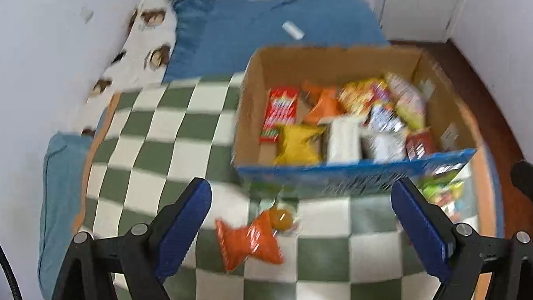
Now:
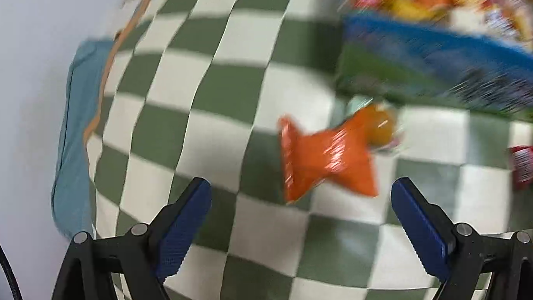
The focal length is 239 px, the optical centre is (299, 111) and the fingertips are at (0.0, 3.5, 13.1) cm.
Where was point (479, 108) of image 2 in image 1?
[357, 194]
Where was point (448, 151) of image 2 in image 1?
[336, 228]
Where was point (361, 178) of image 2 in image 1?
[273, 253]
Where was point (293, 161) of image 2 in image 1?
[226, 245]
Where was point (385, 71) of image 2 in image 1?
[274, 187]
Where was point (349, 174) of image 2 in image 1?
[264, 251]
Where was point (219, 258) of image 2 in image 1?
out of view
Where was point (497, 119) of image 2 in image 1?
[380, 196]
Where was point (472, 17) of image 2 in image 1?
[353, 121]
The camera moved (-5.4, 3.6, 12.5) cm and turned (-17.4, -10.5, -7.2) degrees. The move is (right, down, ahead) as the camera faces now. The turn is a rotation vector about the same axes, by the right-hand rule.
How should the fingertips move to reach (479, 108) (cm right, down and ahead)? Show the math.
In image 1: (357, 194)
Lens distortion: too large to triangulate
Depth ~ 20.3 cm
Right of the camera ~ 19.4 cm
Down from the camera ~ -0.3 cm
Offset = (right, down, depth) - fingertips = (19.4, -0.3, 20.3) - (0.0, 3.5, 13.1) = (19.4, -3.8, 7.2) cm
Would closing now pinch that exact spot? no
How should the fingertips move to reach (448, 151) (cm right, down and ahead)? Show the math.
In image 1: (336, 228)
Lens distortion: too large to triangulate
Depth ~ 20.2 cm
Right of the camera ~ 14.9 cm
Down from the camera ~ 4.0 cm
Offset = (right, down, depth) - fingertips = (14.9, 4.0, 20.2) - (0.0, 3.5, 13.1) = (14.9, 0.5, 7.1) cm
Would closing now pinch that exact spot? no
